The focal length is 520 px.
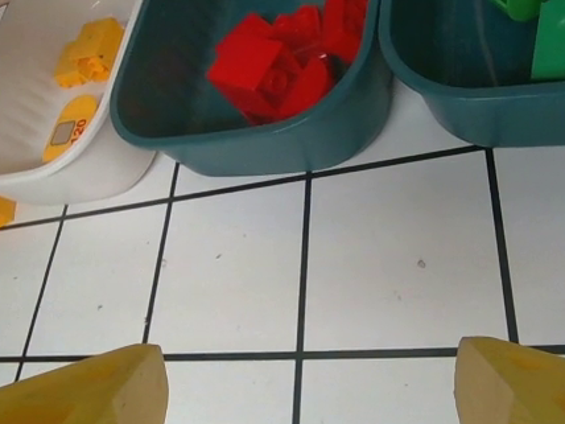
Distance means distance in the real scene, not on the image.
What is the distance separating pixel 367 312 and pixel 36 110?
0.34 meters

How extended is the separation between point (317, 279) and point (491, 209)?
0.09 metres

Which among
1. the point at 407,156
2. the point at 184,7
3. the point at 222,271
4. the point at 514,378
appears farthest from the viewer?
the point at 184,7

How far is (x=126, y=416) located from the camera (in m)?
0.08

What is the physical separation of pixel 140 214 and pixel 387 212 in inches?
6.73

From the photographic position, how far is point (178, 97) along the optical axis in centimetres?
35.0

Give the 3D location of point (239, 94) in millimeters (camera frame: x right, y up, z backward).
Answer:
(-24, 65, -286)

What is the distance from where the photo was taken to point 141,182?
1.198 ft

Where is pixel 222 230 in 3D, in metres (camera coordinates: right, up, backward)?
(-0.036, -0.011, -0.316)

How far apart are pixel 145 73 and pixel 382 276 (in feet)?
0.63

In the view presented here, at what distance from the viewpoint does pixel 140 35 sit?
0.33 m

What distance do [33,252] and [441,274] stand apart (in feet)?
0.97

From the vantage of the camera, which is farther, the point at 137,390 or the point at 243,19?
the point at 243,19

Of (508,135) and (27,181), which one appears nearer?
(508,135)

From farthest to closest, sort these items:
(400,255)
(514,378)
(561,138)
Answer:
(400,255) → (561,138) → (514,378)

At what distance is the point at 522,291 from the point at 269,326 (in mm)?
124

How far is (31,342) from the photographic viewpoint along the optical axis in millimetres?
351

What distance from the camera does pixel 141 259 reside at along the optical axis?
336mm

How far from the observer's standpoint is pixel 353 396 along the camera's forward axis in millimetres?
242

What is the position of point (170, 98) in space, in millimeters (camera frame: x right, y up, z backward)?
(-74, 75, -343)

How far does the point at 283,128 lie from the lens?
0.781 ft

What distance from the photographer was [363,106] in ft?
0.83

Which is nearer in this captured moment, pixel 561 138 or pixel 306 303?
pixel 561 138
